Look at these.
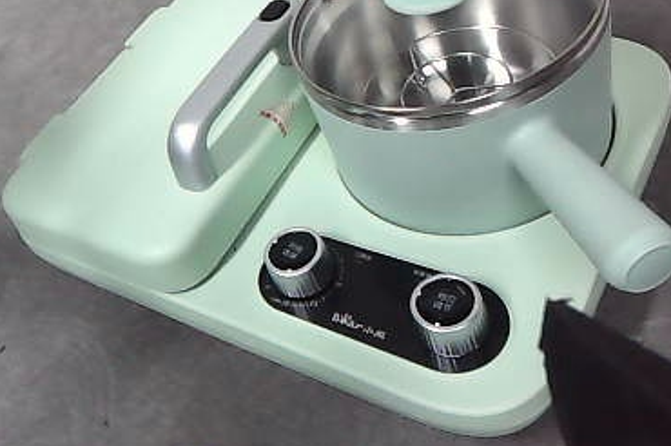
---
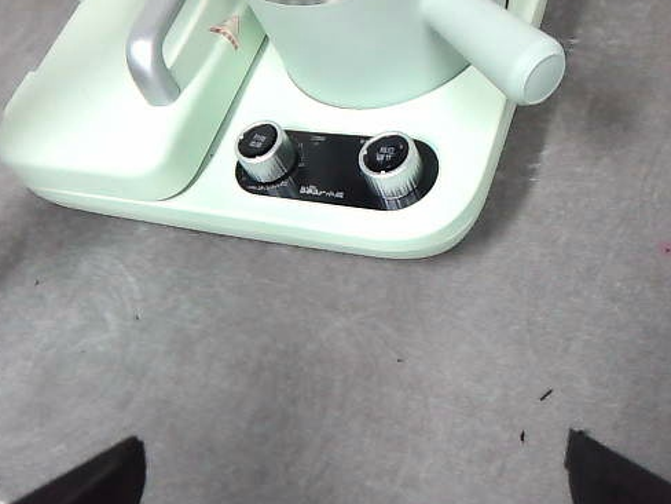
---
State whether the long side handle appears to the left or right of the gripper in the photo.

right

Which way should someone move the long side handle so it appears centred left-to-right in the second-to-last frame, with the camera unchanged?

right

